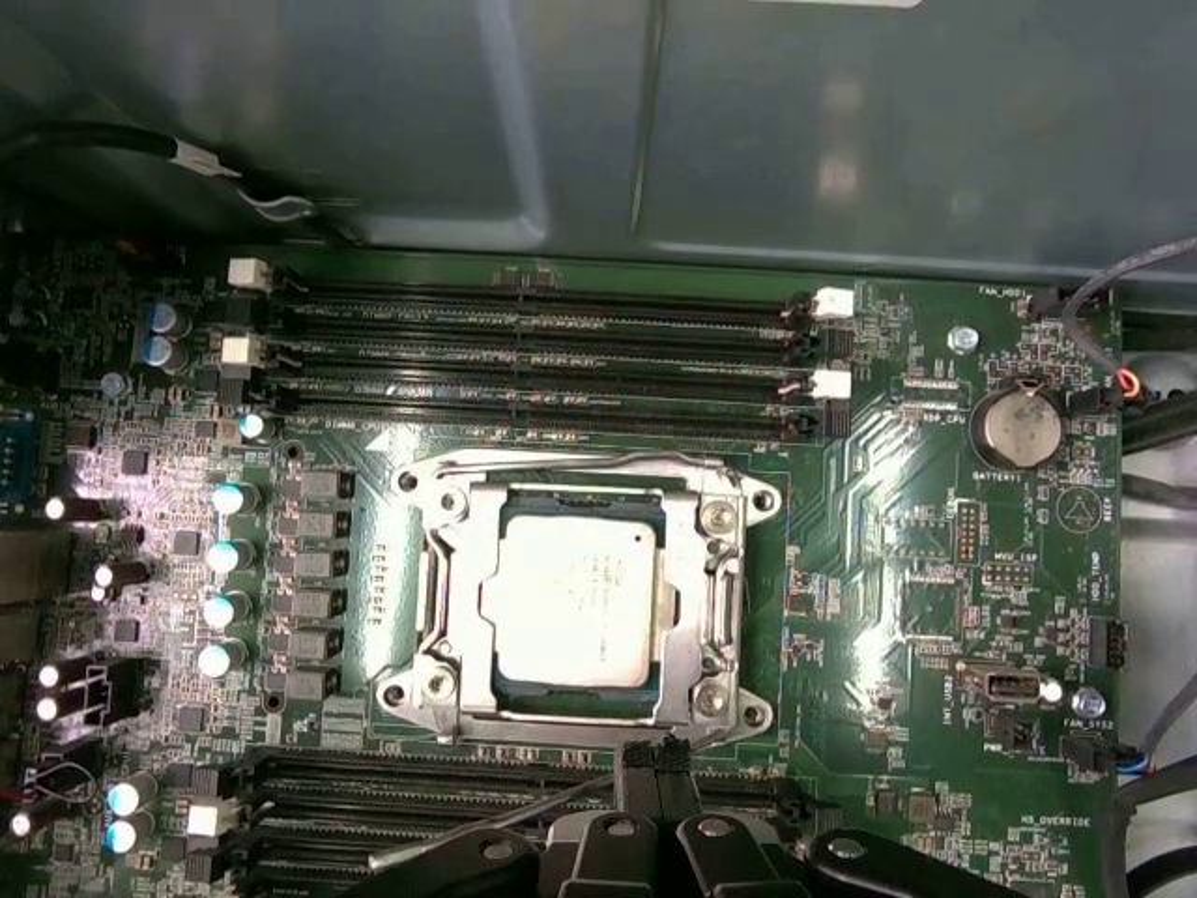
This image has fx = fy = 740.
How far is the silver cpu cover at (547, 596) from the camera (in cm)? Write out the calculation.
Physical span ≈ 8.1 cm
Opposite edges: (423, 591), (739, 604)
Span in pixels = √((739 − 423)² + (604 − 591)²) = 316 px
Depth = focal length × physical span / span in pixels = 740 × 8.1 / 316 = 19.0 cm
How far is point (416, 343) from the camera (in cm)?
19.8
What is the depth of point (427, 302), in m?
0.198
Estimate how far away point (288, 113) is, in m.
0.143
